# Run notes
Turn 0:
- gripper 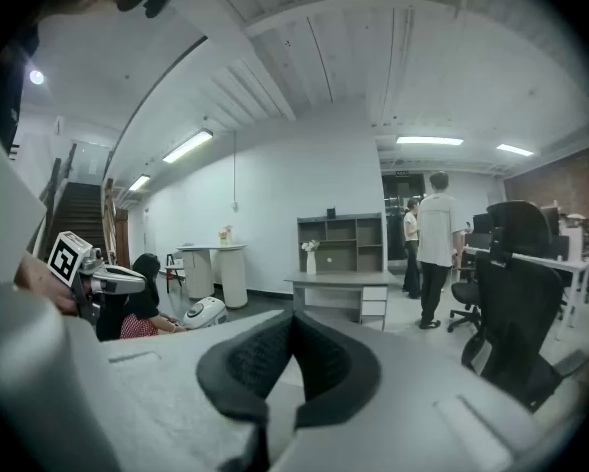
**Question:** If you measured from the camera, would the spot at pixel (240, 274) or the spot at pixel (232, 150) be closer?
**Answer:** The nearer one is the spot at pixel (240, 274).

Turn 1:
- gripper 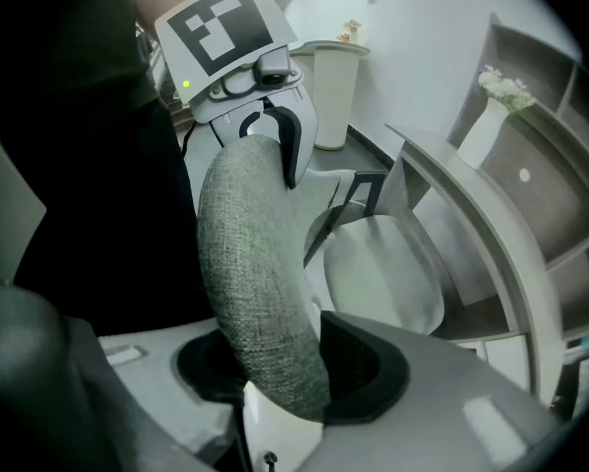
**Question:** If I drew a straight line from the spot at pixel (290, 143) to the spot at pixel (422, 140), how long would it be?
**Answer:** Approximately 0.51 m.

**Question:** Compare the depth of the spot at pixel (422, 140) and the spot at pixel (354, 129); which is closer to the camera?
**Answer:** It looks like the spot at pixel (422, 140) is nearer.

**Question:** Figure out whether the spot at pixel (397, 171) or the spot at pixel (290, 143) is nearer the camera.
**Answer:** The spot at pixel (290, 143) is in front.

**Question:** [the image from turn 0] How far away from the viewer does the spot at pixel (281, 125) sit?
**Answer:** The camera is 2.03 m from the spot at pixel (281, 125).

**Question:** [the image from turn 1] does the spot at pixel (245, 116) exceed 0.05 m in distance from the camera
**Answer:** yes

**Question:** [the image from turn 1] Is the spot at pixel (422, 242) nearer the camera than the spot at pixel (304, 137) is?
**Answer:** no

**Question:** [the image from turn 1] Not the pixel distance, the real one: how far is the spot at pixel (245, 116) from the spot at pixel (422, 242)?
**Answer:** Straight line: 0.92 m.

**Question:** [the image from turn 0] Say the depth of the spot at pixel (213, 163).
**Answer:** I'd say 2.51 m.

